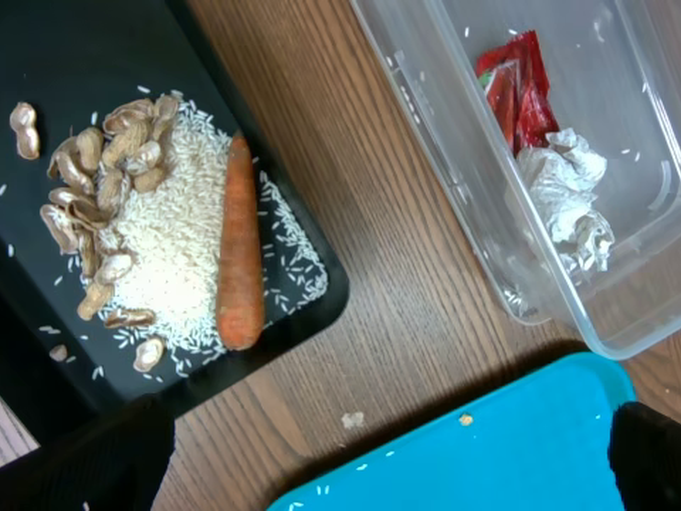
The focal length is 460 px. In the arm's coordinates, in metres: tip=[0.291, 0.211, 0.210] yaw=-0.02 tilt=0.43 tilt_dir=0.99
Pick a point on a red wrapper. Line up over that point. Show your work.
Red wrapper: at (510, 66)
Spot straight below the gripper: (315, 278)
Offset right in the picture ≈ 0.120 m
Offset up in the picture ≈ 0.137 m
Picture right, in the arm's axes = (cos(yaw), sin(yaw)) = (cos(-0.02), sin(-0.02)) = (1.000, -0.020)
Picture up, in the arm's axes = (-sin(yaw), cos(yaw)) = (0.020, 1.000)
Move = offset right × picture right + offset up × picture up = 0.120 × (1.000, -0.020) + 0.137 × (0.020, 1.000) = (0.123, 0.135) m
Goal = tip + move = (0.291, 0.211) + (0.123, 0.135) = (0.414, 0.346) m
Distance to move = √(0.123² + 0.135²) = 0.183 m
Already lined up (within 0.02 m)? 0.183 ≥ 0.02, so no
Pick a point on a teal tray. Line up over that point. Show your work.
Teal tray: at (522, 460)
Spot straight below the gripper: (315, 278)
Offset right in the picture ≈ 0.158 m
Offset up in the picture ≈ -0.146 m
Picture right, in the arm's axes = (cos(yaw), sin(yaw)) = (cos(-0.02), sin(-0.02)) = (1.000, -0.020)
Picture up, in the arm's axes = (-sin(yaw), cos(yaw)) = (0.020, 1.000)
Move = offset right × picture right + offset up × picture up = 0.158 × (1.000, -0.020) + (-0.146) × (0.020, 1.000) = (0.155, -0.149) m
Goal = tip + move = (0.291, 0.211) + (0.155, -0.149) = (0.446, 0.062) m
Distance to move = √(0.155² + (-0.149)²) = 0.215 m
Already lined up (within 0.02 m)? 0.215 ≥ 0.02, so no
